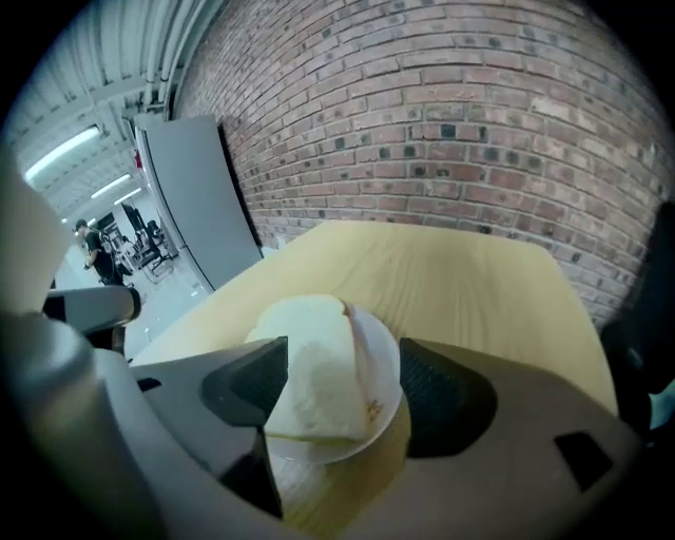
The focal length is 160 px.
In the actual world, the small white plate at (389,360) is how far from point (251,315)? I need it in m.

0.192 m.

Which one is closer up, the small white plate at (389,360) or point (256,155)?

The small white plate at (389,360).

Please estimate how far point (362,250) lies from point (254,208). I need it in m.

1.231 m.

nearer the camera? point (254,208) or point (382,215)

Point (382,215).

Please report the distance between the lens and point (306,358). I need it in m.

0.142 m.

